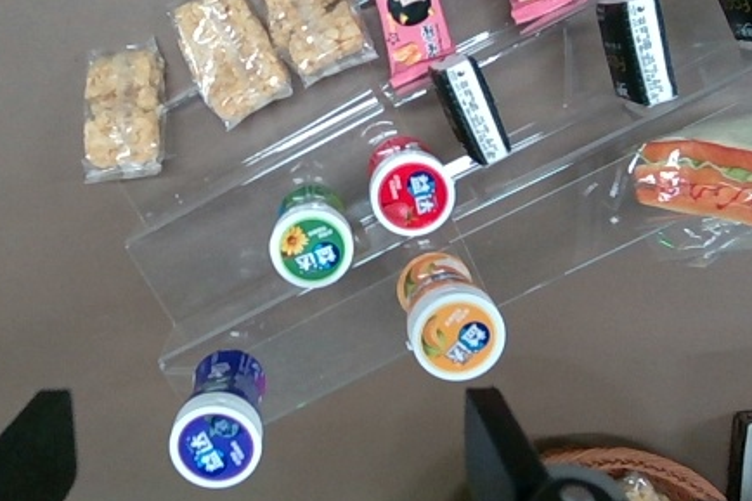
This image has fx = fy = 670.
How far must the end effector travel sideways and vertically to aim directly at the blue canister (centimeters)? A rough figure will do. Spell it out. Left: five centimetres / down: fourteen centimetres
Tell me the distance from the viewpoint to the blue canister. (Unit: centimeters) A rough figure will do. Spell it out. Forty centimetres
